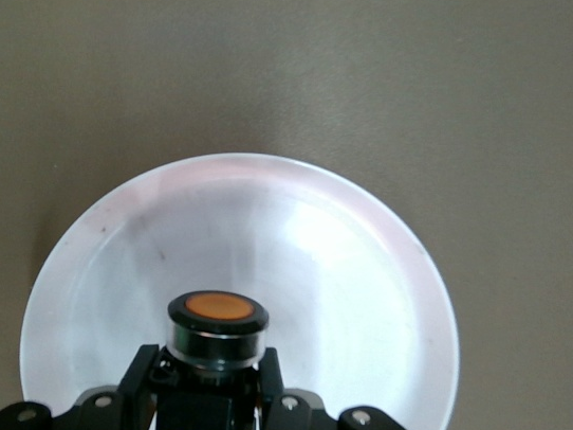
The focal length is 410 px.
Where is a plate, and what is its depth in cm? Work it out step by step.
Pixel: (278, 231)
Edge pixels: (40, 273), (452, 311)
Apparent size = √((452 − 40)² + (311 − 273)²) = 414 px
Real size ≈ 17.0 cm
Depth = focal length × real size / apparent size = 410 × 17.0 / 414 = 16.8 cm
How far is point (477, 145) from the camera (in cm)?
17.4
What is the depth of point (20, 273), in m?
0.181
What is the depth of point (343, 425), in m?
0.107
